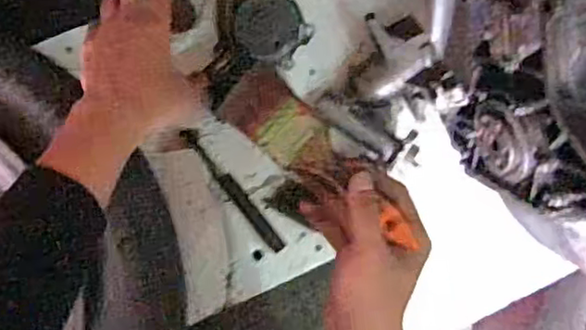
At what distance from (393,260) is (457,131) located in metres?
0.339

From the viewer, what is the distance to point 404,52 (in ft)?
2.390

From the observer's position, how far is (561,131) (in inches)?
23.04

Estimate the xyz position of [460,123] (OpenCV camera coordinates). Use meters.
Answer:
(0.189, -0.046, 0.757)

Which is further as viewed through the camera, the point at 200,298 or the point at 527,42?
the point at 200,298

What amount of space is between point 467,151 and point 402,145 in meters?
0.071

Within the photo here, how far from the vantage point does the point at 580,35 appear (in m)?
0.572

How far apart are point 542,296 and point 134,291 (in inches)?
25.47

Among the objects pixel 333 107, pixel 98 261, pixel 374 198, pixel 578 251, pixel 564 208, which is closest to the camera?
pixel 374 198

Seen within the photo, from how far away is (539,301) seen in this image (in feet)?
3.177

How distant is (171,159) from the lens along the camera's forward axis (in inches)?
28.17

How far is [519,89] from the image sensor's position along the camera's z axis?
61.0cm

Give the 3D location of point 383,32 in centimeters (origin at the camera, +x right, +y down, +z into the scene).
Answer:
(9.9, -14.6, 73.6)

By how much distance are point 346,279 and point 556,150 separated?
253 millimetres

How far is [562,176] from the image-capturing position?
60.1 cm

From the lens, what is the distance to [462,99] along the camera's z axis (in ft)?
2.316

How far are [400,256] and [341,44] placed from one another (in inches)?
14.64

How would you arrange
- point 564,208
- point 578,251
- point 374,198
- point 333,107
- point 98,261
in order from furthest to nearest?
point 333,107 > point 578,251 > point 564,208 > point 98,261 > point 374,198

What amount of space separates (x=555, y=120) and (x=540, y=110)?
0.017 meters

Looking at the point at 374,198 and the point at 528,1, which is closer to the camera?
the point at 374,198

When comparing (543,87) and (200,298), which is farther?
(200,298)

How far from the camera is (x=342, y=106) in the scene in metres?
0.739

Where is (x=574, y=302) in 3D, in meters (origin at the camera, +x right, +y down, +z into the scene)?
(0.407, 0.202, 0.977)
